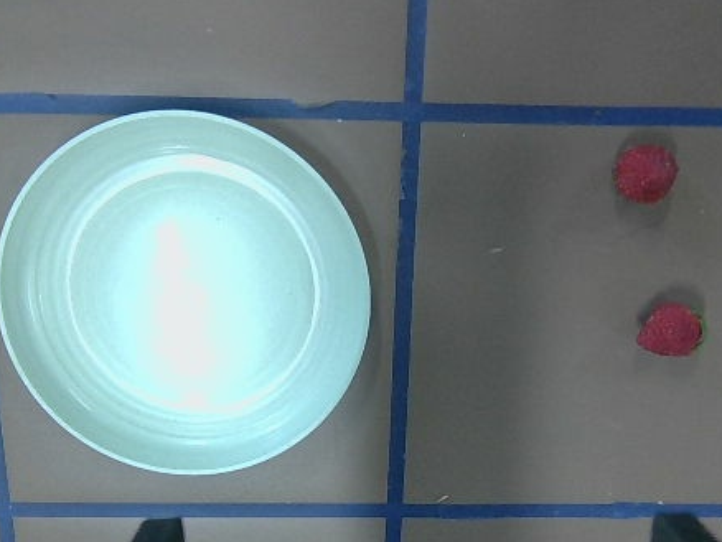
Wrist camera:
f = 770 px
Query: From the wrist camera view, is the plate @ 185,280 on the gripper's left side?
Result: yep
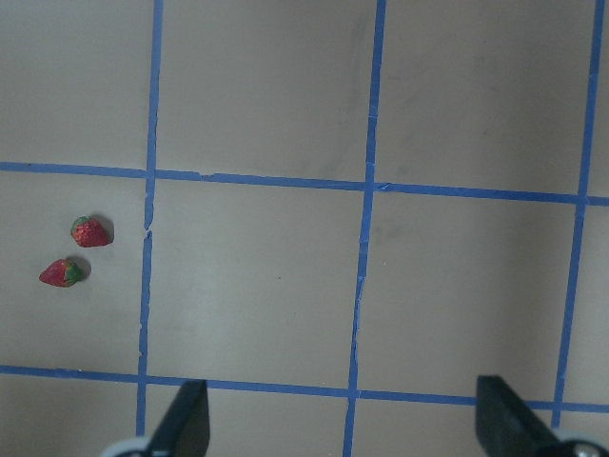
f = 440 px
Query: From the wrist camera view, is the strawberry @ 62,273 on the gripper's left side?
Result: yep
